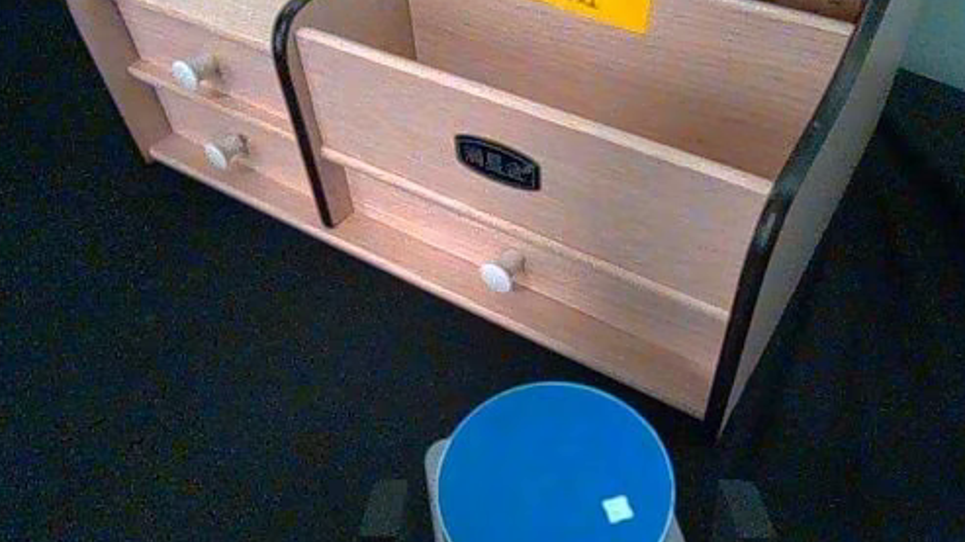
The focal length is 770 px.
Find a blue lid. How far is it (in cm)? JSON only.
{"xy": [556, 486], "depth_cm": 16.2}
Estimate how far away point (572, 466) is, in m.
0.165
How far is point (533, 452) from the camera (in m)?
0.168
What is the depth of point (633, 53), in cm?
24.9
